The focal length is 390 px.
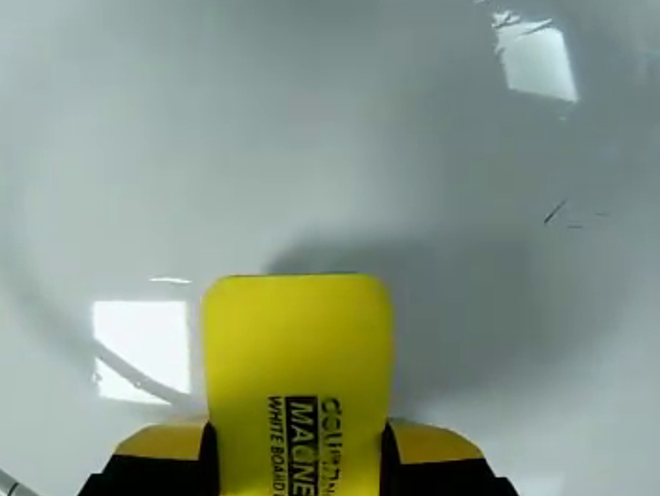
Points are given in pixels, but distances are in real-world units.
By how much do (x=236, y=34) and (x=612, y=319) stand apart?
221 millimetres

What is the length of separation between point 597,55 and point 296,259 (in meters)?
0.199

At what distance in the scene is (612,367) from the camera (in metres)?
0.157

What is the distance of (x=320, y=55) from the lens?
0.499 ft

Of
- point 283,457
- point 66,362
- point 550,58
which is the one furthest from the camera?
point 550,58

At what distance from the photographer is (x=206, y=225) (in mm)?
146

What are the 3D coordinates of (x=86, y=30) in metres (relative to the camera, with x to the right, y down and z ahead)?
(-0.117, -0.108, 0.145)

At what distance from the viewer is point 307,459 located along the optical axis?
91mm

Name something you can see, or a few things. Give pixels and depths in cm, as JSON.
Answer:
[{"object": "eraser", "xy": [298, 422], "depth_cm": 9.3}]

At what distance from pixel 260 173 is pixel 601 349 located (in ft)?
0.588

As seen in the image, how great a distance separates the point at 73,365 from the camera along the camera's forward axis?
14.0 cm

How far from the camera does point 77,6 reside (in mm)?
145

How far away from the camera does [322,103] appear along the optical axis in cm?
15.1

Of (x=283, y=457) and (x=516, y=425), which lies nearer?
(x=283, y=457)

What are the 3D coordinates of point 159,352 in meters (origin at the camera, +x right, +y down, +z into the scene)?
(-0.067, 0.042, 0.143)

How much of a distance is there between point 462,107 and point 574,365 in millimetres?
129

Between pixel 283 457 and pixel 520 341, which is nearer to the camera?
pixel 283 457

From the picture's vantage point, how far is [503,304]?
0.503ft
